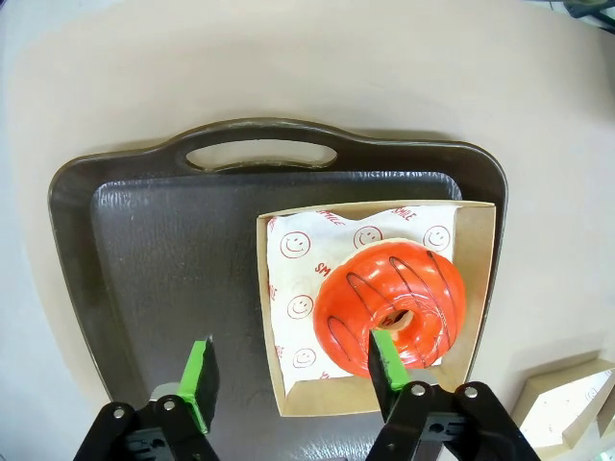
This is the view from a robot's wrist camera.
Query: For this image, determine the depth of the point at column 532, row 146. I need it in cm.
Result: 20.2 cm.
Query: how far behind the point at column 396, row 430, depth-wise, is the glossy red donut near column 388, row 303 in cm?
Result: 10.2 cm.
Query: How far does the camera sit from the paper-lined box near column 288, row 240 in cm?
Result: 20.2 cm.
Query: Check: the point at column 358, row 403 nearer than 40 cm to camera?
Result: Yes.
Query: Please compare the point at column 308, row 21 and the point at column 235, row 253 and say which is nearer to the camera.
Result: The point at column 308, row 21.
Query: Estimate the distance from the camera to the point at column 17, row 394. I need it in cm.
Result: 30.0 cm.
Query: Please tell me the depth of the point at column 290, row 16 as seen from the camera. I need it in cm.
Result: 18.0 cm.
